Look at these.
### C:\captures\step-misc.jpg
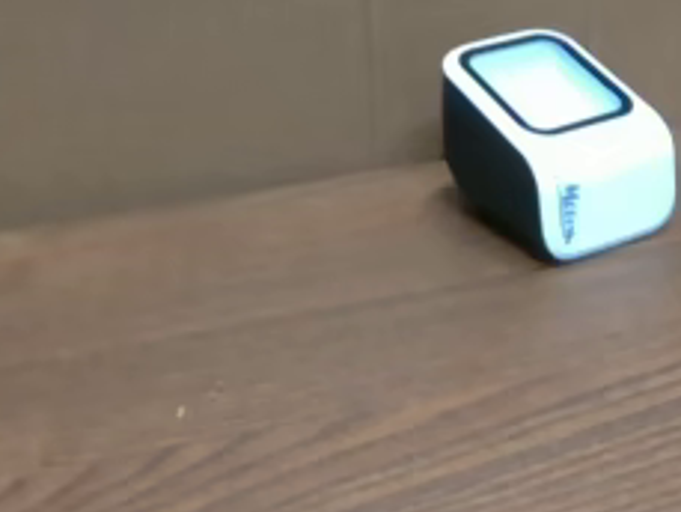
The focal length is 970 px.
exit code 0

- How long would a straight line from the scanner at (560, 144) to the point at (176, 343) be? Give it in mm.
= 217
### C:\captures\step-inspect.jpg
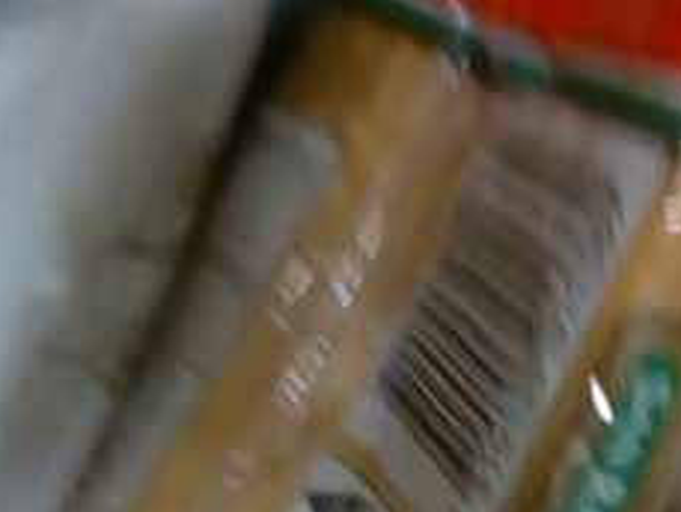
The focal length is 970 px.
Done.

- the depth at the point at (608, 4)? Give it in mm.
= 107
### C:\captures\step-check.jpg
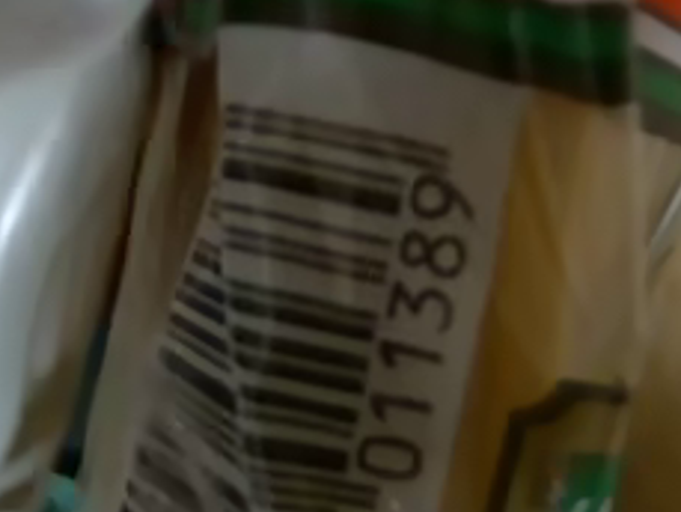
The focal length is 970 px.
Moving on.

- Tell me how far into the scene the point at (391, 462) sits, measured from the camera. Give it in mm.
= 67
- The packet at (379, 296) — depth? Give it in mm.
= 67
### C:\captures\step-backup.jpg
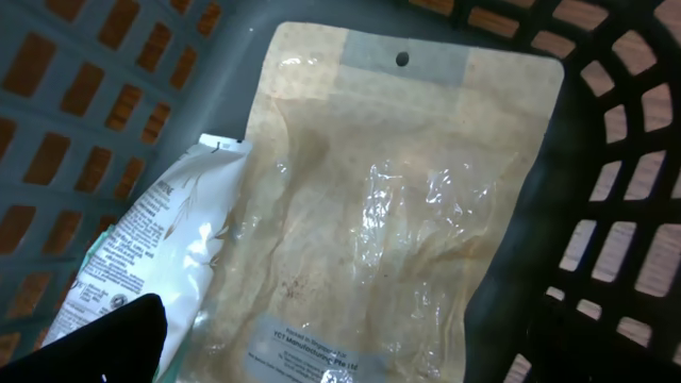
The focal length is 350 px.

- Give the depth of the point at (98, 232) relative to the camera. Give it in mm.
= 196
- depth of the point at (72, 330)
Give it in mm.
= 171
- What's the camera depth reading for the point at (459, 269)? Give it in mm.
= 193
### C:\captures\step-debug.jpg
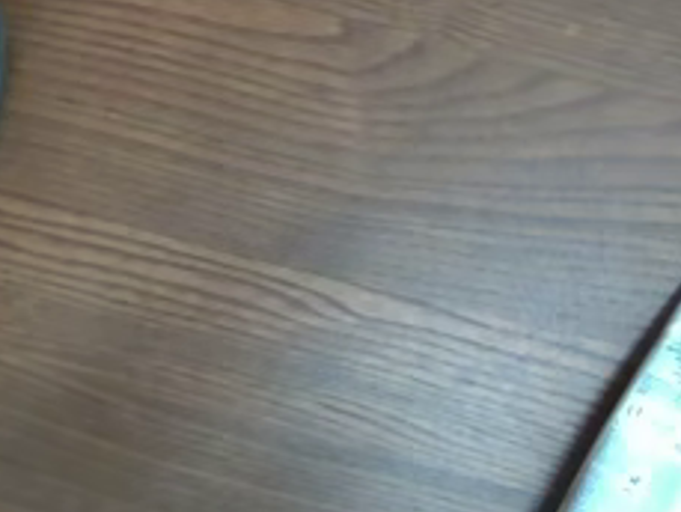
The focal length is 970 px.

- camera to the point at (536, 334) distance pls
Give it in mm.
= 443
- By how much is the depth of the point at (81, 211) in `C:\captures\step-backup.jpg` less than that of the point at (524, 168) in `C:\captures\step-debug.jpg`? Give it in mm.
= 276
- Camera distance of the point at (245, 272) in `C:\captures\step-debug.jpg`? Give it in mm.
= 443
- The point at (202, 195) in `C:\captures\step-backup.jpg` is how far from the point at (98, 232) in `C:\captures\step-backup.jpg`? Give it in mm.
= 71
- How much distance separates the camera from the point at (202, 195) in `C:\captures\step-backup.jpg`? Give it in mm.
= 182
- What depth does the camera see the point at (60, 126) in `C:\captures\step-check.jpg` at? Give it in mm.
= 82
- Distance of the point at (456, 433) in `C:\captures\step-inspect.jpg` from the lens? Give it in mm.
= 107
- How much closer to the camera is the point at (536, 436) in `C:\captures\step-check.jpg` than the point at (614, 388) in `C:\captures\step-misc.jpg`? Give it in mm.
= 345
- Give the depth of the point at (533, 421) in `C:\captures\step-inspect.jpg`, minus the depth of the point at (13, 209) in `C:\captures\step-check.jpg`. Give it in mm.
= 22
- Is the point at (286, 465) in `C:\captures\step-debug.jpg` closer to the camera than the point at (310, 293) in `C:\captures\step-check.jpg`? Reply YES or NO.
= NO
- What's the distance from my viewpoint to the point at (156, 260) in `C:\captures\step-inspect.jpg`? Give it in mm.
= 122
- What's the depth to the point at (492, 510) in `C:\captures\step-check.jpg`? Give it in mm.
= 67
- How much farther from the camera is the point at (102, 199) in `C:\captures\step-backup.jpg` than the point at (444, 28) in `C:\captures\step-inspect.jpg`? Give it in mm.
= 75
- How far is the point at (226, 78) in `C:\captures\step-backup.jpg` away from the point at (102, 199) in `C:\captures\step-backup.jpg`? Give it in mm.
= 104
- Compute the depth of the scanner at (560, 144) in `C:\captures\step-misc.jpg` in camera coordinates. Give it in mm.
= 496
